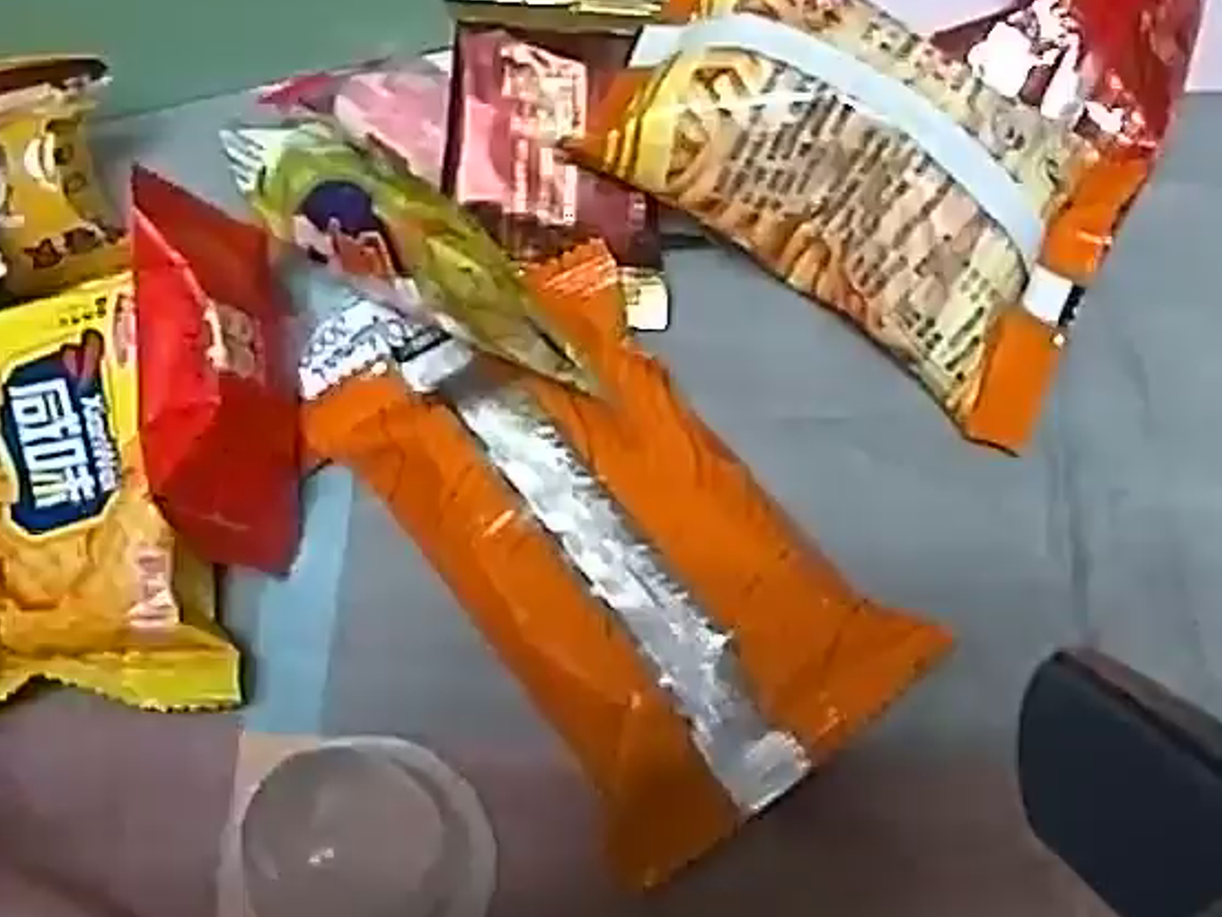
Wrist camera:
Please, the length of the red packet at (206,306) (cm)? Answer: 7.0 cm.
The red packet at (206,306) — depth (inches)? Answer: 11.7 in.
